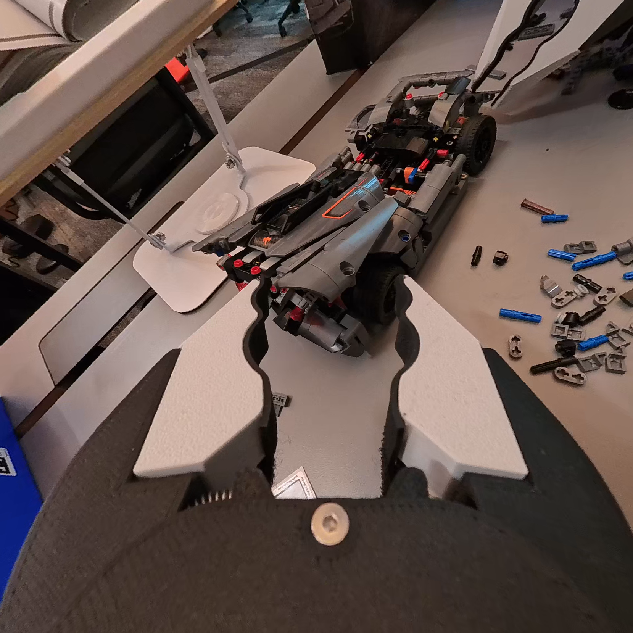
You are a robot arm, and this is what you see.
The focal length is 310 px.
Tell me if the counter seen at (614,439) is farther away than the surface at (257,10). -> no
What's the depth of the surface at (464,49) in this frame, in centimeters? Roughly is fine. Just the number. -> 35
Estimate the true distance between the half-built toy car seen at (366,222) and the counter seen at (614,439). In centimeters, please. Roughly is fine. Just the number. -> 18
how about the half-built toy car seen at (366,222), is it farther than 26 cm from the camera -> no
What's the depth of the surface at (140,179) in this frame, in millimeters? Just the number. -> 1089
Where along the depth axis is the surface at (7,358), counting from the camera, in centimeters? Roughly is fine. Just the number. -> 42
